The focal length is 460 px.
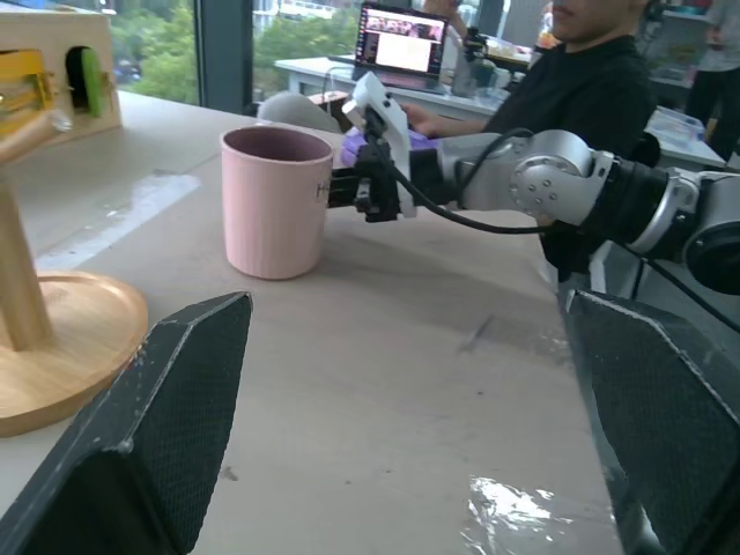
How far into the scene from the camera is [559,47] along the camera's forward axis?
91.9 centimetres

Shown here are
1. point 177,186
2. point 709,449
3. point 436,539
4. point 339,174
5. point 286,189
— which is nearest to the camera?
point 709,449

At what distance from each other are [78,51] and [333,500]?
1.923ft

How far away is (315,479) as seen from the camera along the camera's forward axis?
219mm

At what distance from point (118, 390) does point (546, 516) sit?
0.228 metres

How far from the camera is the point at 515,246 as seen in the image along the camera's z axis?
0.464 m

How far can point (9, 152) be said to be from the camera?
19.1cm

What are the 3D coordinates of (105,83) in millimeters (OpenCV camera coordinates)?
(-335, -248, 570)

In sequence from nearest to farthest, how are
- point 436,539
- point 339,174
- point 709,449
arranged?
1. point 709,449
2. point 436,539
3. point 339,174

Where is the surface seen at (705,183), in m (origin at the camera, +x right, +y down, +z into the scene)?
(0.241, -0.069, 0.323)

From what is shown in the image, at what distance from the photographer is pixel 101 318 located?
277 millimetres

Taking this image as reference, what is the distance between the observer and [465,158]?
371mm

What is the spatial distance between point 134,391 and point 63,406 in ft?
0.696

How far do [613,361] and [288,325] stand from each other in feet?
0.813

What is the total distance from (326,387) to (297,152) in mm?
203

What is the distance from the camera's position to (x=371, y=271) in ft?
1.256

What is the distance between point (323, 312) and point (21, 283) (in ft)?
0.586

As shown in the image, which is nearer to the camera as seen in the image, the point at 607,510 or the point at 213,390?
the point at 213,390

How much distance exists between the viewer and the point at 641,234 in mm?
334

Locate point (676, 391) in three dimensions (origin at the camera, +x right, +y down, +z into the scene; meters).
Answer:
(0.046, 0.017, 0.067)

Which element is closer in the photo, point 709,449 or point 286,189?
point 709,449

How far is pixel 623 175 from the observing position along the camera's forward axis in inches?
12.97

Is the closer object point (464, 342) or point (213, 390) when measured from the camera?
point (213, 390)
